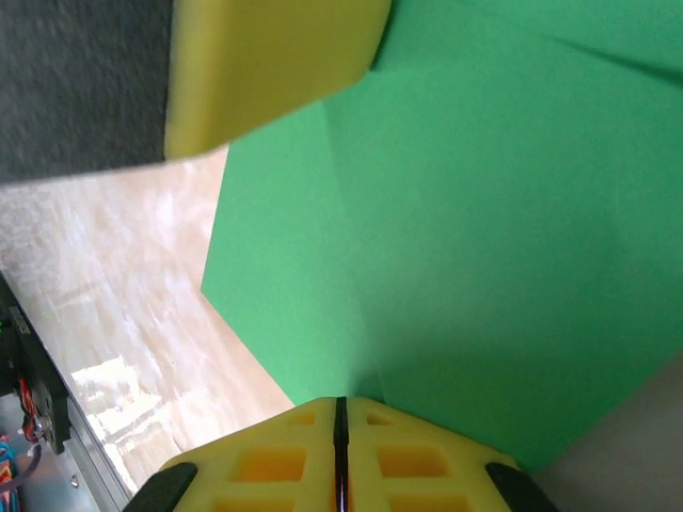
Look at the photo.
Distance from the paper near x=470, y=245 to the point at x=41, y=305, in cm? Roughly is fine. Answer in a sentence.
A straight line from the point at x=41, y=305 to the paper near x=470, y=245 would be 34 centimeters long.
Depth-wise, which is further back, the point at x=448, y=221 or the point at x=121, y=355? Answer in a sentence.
Ranking the point at x=448, y=221 and the point at x=121, y=355 by depth, the farther comes out as the point at x=121, y=355.
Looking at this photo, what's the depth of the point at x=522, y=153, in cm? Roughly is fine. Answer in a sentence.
The scene depth at the point at x=522, y=153 is 6 centimeters.
